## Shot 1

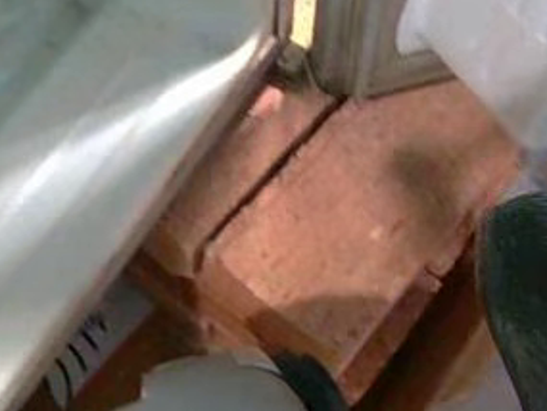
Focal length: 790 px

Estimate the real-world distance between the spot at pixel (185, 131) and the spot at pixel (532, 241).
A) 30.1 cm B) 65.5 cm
A
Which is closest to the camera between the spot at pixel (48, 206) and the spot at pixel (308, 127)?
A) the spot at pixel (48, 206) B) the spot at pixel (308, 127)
A
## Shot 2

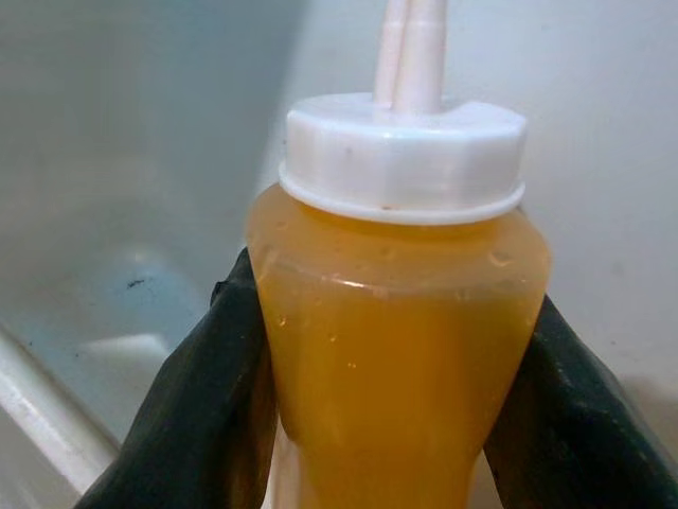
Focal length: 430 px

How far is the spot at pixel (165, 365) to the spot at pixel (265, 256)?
2.2 cm
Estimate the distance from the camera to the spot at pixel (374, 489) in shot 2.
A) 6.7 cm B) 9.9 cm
A
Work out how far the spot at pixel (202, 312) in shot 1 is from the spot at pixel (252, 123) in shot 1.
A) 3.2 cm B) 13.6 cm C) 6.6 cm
B
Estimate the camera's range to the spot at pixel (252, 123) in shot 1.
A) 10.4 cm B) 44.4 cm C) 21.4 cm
B
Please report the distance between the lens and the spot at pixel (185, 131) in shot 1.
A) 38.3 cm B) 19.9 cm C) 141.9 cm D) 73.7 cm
A
